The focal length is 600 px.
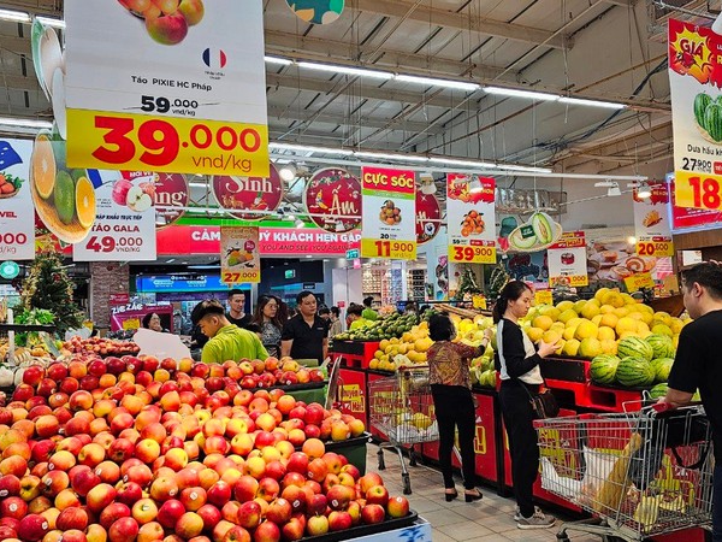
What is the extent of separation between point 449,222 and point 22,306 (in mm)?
6685

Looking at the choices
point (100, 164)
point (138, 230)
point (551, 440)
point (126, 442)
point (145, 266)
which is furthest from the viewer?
point (145, 266)

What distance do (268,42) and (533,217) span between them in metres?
6.21

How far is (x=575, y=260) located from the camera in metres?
14.6

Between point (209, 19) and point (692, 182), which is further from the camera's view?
point (692, 182)

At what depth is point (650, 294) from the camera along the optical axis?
7.04 metres

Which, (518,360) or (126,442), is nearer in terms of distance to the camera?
(126,442)

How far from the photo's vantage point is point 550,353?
4590 mm

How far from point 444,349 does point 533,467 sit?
3.82 ft

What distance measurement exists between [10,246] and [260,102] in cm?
560

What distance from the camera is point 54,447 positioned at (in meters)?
2.22

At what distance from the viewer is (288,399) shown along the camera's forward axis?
2756 millimetres

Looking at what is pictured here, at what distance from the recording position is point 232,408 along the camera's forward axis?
264 centimetres

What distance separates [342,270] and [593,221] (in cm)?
887

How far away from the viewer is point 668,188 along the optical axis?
1216 cm

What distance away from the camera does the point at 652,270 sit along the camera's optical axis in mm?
15162

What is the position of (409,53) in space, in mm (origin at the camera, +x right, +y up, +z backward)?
(1028, 4563, -12602)

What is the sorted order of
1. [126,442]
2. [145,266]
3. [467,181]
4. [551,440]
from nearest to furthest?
[126,442] < [551,440] < [467,181] < [145,266]

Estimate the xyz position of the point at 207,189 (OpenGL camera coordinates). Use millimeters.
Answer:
(-3524, 1868, -13872)

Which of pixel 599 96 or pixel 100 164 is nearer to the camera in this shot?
pixel 100 164

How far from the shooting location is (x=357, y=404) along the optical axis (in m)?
7.84

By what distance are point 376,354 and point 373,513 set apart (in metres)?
5.51

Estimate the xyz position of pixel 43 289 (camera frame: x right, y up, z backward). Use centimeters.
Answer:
(-453, -27, -866)
